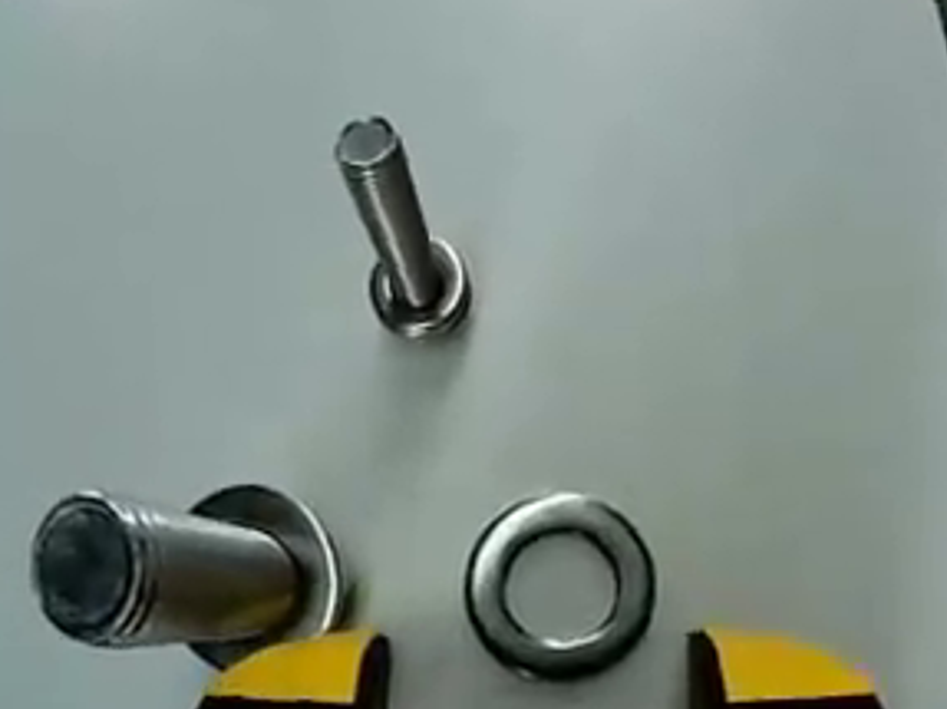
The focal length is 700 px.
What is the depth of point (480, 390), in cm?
14.5
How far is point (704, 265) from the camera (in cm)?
15.4
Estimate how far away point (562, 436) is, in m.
0.14
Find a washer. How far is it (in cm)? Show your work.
Position in the image: (532, 519)
Opposite edges: (466, 585), (654, 585)
Span in the image = 654 − 466 = 188 px
Real span ≈ 3.6 cm
Depth = focal length × real span / span in the image = 700 × 3.6 / 188 = 13.4 cm
